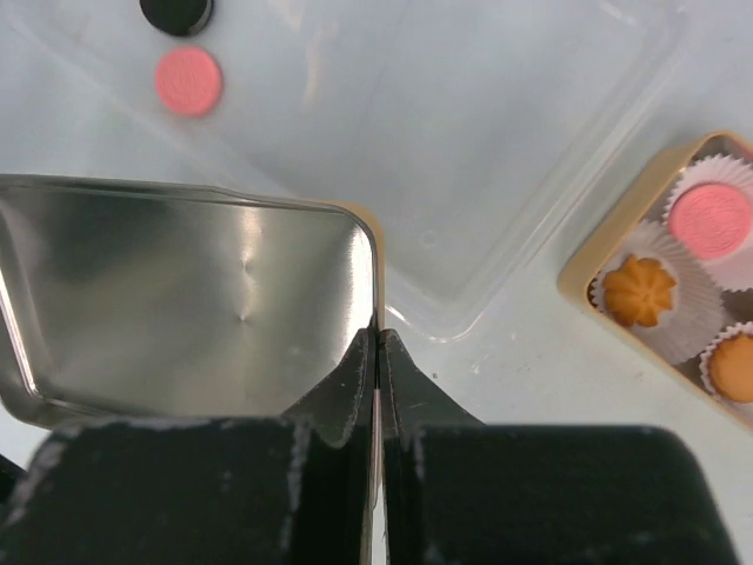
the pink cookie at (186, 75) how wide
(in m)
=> About 0.045m across.
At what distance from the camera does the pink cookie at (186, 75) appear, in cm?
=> 29.8cm, roughly.
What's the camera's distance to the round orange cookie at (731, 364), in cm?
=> About 27.2cm.
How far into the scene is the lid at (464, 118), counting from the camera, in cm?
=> 29.1cm or so.
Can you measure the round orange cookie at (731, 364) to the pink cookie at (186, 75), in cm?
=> Around 38.4cm, point to point.
